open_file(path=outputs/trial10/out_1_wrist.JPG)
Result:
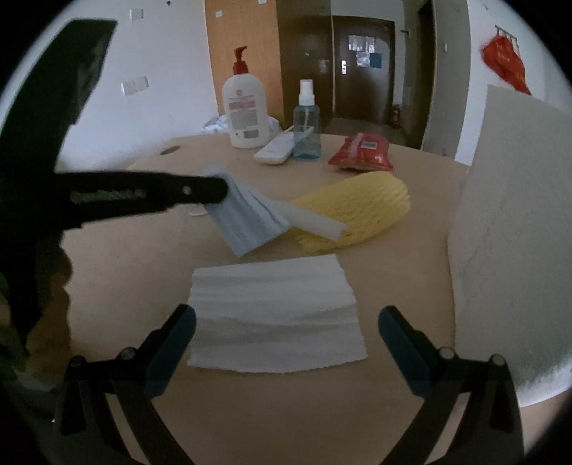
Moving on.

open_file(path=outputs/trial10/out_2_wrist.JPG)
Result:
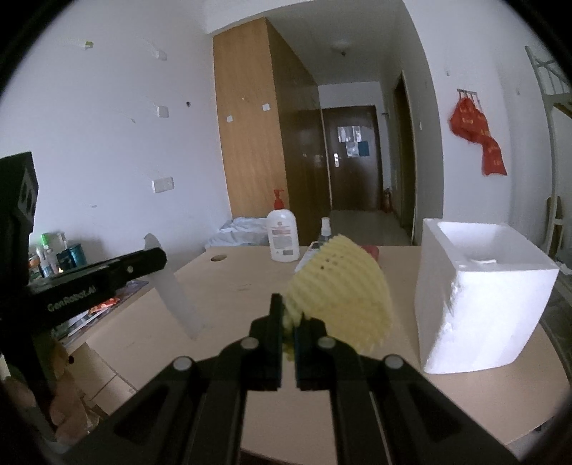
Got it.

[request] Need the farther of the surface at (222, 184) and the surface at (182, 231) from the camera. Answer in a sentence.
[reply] Between the surface at (222, 184) and the surface at (182, 231), the more distant from the lens is the surface at (222, 184).
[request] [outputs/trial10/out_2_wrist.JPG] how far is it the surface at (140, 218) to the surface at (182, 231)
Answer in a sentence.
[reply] The direct distance between the surface at (140, 218) and the surface at (182, 231) works out to 375 mm.
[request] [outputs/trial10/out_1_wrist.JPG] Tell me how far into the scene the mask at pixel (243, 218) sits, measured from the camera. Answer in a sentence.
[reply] The mask at pixel (243, 218) appears at a camera distance of 162 mm.
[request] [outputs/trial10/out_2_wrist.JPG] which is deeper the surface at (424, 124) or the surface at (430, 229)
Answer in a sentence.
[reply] Checking the surface at (424, 124) against the surface at (430, 229), the farther from the camera turns out to be the surface at (424, 124).
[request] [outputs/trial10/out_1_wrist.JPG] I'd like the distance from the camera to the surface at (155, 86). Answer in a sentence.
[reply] Seen from the camera, the surface at (155, 86) lies at a depth of 895 mm.
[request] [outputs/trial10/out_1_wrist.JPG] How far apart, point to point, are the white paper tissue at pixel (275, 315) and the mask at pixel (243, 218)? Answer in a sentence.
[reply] The actual distance between the white paper tissue at pixel (275, 315) and the mask at pixel (243, 218) is close to 74 mm.
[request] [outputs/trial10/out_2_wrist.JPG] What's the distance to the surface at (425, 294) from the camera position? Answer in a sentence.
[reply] As far as I can tell, the surface at (425, 294) is 267 mm from the camera.
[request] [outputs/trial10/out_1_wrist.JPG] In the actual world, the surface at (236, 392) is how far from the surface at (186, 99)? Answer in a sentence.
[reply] The direct distance between the surface at (236, 392) and the surface at (186, 99) works out to 1680 mm.
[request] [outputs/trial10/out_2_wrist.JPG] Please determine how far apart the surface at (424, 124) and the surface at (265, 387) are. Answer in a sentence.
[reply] The real-world distance between the surface at (424, 124) and the surface at (265, 387) is approximately 2151 mm.
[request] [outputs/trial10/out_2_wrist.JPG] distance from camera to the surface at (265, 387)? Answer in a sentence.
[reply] As far as I can tell, the surface at (265, 387) is 68 mm from the camera.
